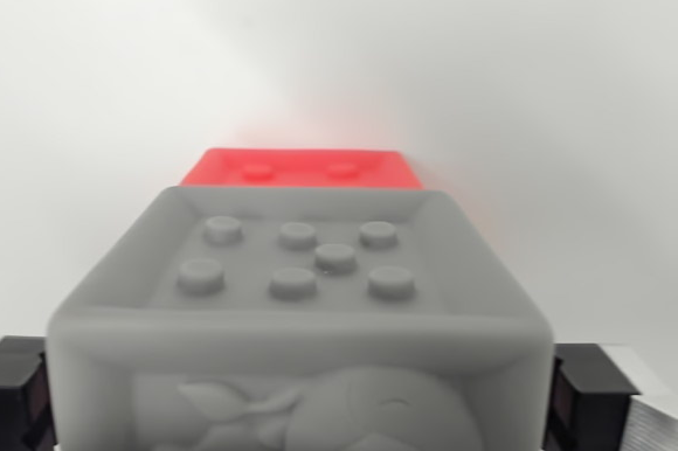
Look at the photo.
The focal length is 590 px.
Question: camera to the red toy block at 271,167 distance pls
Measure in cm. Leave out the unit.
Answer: 14.7

